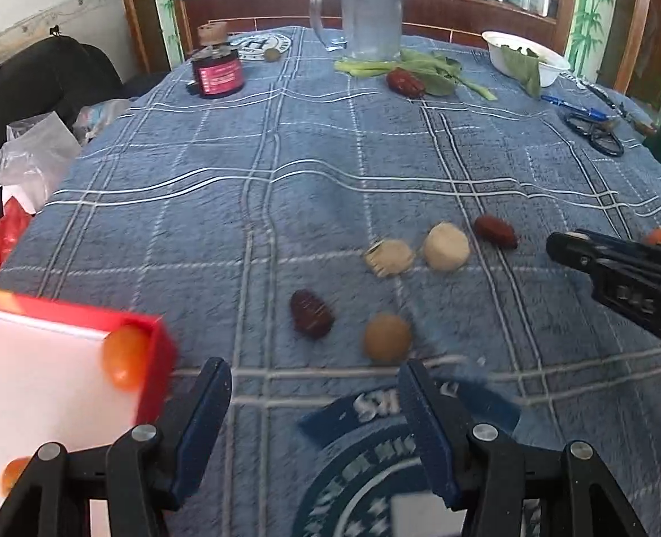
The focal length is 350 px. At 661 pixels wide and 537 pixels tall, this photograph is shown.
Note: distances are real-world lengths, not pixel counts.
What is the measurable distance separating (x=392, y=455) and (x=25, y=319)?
22.8 centimetres

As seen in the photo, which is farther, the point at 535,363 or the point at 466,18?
the point at 466,18

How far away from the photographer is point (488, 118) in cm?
32.9

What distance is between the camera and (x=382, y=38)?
0.374 metres

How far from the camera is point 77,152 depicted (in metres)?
0.566

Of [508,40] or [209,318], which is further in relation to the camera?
[508,40]

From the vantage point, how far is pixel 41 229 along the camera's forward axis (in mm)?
218

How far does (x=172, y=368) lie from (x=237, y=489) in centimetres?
6.9

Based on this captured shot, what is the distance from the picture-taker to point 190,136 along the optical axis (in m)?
0.300

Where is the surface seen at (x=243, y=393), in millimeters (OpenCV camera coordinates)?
(-41, 59, 152)

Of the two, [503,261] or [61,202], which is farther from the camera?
[61,202]

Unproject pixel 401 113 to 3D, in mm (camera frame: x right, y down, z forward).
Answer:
(73, -156, 321)

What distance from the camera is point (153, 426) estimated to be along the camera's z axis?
0.071m

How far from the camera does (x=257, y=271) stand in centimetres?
19.8

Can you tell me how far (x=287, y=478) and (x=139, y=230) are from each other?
192 mm

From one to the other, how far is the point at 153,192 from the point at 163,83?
255 mm

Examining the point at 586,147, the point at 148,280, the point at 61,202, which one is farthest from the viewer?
the point at 586,147

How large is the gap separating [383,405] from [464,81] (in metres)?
0.428

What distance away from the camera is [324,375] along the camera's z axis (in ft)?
0.523

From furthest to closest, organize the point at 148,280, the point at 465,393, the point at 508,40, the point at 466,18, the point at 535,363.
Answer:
the point at 466,18 > the point at 508,40 > the point at 148,280 > the point at 535,363 > the point at 465,393

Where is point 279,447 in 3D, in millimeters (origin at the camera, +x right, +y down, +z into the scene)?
(-21, 78, 137)

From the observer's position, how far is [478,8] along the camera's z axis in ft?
2.217

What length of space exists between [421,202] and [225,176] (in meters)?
0.147
